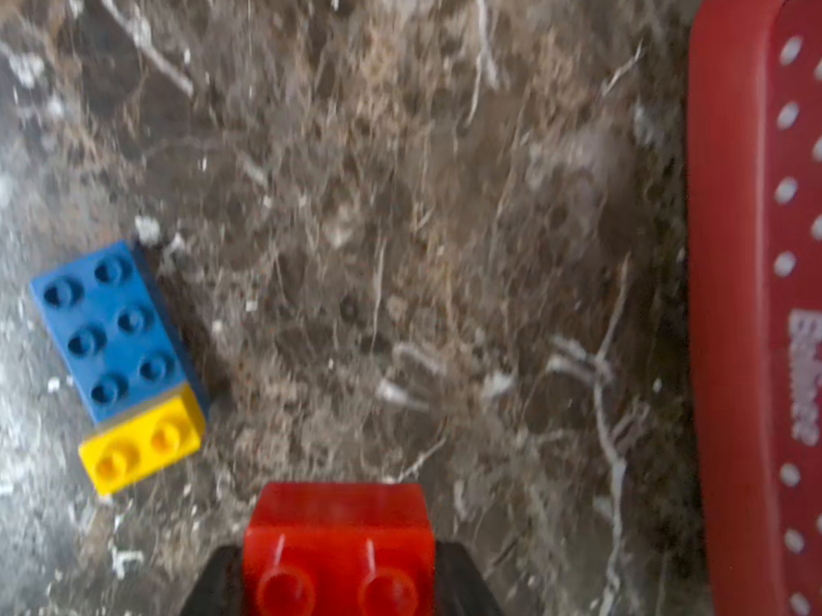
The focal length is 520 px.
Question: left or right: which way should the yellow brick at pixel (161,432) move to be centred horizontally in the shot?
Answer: right

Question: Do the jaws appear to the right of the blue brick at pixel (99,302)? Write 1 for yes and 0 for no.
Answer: 1

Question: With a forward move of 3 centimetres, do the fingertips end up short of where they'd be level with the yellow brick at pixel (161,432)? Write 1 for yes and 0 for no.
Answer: 1

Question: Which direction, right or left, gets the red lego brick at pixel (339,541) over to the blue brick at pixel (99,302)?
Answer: left

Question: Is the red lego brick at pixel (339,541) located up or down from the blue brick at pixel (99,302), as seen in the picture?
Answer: down

